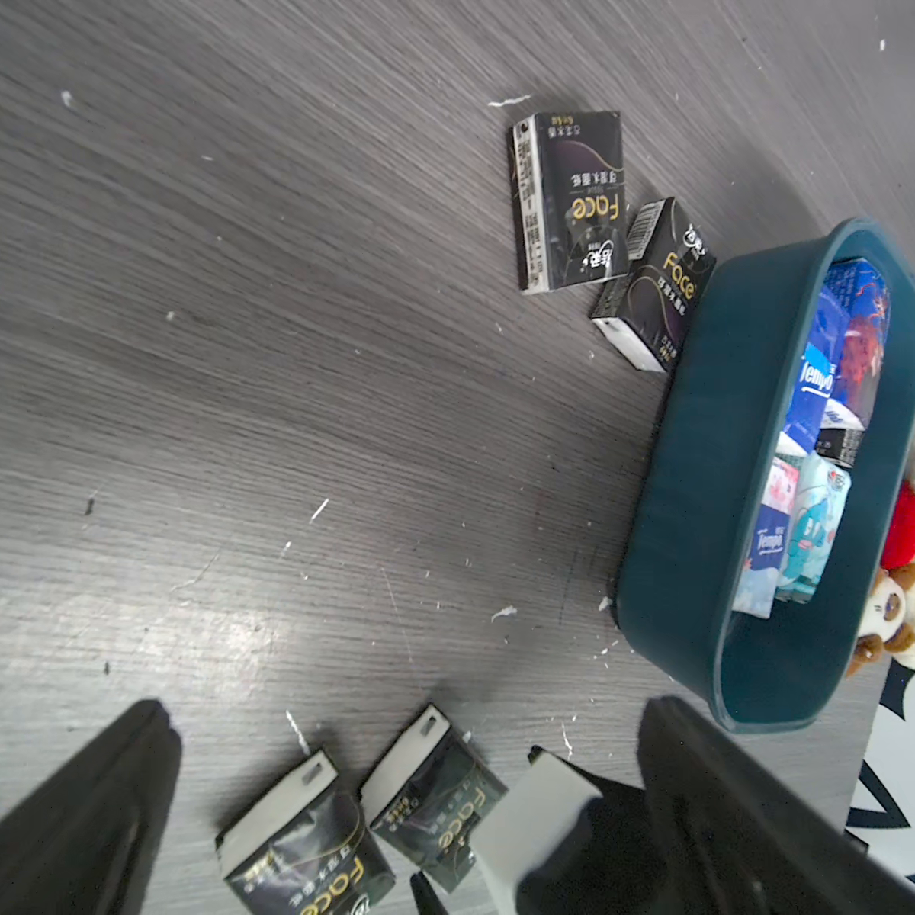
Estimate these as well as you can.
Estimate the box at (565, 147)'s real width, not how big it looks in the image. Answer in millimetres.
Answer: About 48 mm
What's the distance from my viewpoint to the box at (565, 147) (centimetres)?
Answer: About 20.1 cm
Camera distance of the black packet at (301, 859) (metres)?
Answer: About 0.179 m
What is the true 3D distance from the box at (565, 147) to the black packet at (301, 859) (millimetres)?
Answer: About 266 mm
